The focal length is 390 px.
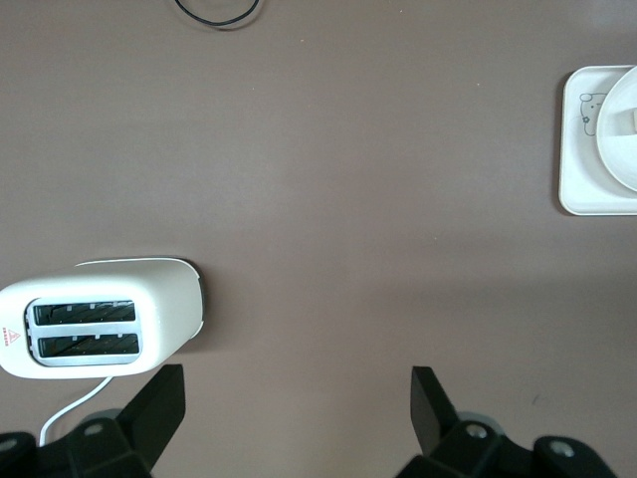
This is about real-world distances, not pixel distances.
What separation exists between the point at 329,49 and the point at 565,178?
16.26 inches

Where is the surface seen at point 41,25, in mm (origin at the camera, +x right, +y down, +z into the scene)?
(-429, -334, 587)

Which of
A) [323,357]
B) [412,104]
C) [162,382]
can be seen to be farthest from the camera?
[323,357]

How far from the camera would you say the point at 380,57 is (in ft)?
1.909

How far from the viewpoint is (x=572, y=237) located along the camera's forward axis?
601 mm

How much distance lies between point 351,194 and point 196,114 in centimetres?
27.1

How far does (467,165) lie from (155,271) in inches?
19.09

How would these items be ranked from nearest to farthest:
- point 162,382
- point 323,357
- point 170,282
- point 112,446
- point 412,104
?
1. point 112,446
2. point 162,382
3. point 170,282
4. point 412,104
5. point 323,357

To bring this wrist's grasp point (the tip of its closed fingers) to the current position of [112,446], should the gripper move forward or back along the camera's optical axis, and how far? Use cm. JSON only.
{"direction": "back", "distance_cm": 6.5}

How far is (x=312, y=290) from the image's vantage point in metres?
0.618

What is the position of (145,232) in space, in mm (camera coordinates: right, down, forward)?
(-281, -17, 614)

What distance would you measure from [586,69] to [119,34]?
27.96 inches

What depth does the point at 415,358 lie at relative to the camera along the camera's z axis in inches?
24.58

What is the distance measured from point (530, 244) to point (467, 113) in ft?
0.746

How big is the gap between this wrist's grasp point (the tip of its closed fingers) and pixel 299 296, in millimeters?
456

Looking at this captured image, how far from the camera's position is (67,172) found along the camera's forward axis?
1.994ft

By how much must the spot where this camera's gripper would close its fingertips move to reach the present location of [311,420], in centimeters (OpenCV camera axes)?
(-0.7, 23.2, 47.4)

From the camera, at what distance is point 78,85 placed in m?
0.595

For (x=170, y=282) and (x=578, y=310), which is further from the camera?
(x=578, y=310)

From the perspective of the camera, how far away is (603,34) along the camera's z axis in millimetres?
572

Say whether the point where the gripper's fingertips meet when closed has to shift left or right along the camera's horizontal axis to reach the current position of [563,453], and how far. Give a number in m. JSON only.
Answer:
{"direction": "right", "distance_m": 0.069}

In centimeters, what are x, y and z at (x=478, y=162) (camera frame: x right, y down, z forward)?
(24.2, -12.4, 59.4)

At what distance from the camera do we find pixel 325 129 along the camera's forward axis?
0.594 metres

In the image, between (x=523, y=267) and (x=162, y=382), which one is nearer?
(x=162, y=382)

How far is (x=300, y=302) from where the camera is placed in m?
0.620

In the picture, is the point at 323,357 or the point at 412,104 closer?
the point at 412,104

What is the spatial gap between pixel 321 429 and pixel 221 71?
59.6cm
